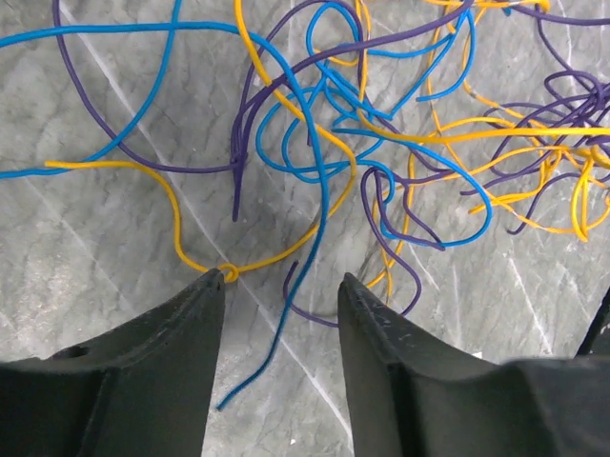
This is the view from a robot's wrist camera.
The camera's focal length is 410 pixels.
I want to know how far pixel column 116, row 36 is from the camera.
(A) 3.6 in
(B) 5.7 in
B
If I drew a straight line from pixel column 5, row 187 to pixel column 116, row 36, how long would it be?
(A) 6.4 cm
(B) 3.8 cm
A
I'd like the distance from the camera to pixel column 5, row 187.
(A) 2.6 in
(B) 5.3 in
B
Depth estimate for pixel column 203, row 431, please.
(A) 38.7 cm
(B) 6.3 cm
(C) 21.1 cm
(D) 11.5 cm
D
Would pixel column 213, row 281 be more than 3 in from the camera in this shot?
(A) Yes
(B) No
A
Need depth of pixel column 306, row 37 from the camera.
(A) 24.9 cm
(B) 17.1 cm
B
